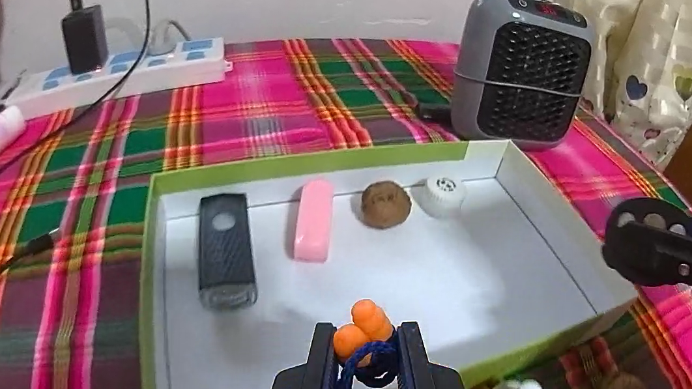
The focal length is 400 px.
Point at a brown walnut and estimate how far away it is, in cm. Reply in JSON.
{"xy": [386, 206], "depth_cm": 22.5}
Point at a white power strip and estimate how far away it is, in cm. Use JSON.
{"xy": [125, 72], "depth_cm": 31.7}
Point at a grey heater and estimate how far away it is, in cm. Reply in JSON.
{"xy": [522, 75], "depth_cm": 27.5}
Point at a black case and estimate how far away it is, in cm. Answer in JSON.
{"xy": [227, 255], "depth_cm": 18.3}
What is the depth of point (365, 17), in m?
0.529
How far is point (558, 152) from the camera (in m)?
0.344
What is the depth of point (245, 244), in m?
0.190
